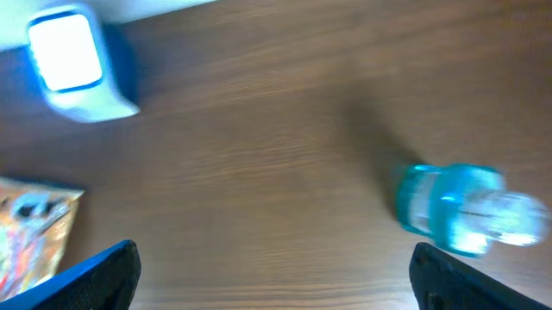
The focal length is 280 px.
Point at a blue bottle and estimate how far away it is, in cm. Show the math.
Position in the image: (459, 209)
Endpoints: (467, 255), (479, 166)
Apparent size = √((479 - 467)² + (255 - 166)²) = 90 px
Physical size ≈ 6.5 cm
Depth = focal length · physical size / apparent size = 280 · 6.5 / 90 = 20.2 cm
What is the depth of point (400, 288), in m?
0.327
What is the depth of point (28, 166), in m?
0.413
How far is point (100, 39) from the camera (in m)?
0.322
